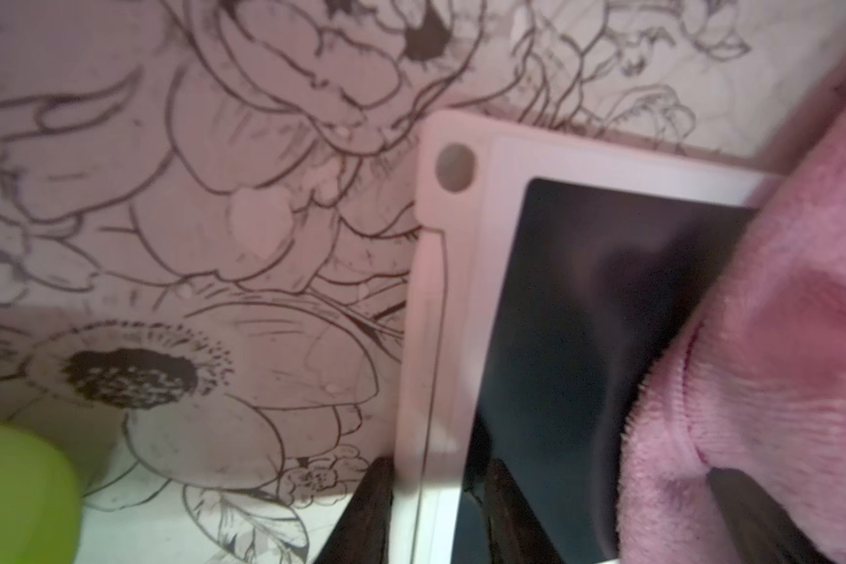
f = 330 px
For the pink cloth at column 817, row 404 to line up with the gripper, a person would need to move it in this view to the left.
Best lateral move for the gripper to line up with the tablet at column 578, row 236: right.
